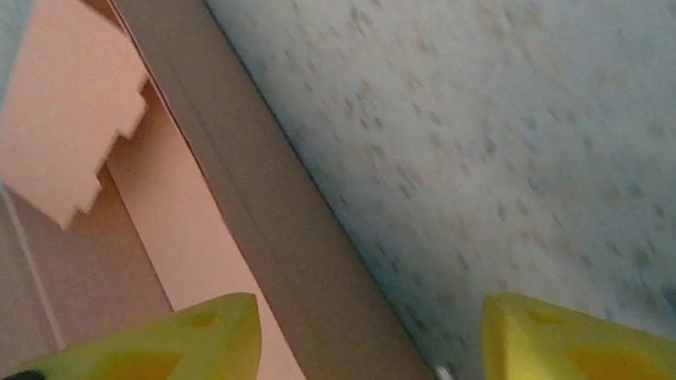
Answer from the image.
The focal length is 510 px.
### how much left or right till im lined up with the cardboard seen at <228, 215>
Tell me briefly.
Should be 0.033 meters to the left.

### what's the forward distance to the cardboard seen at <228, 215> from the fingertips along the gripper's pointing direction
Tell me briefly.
0.029 meters along the approach axis.

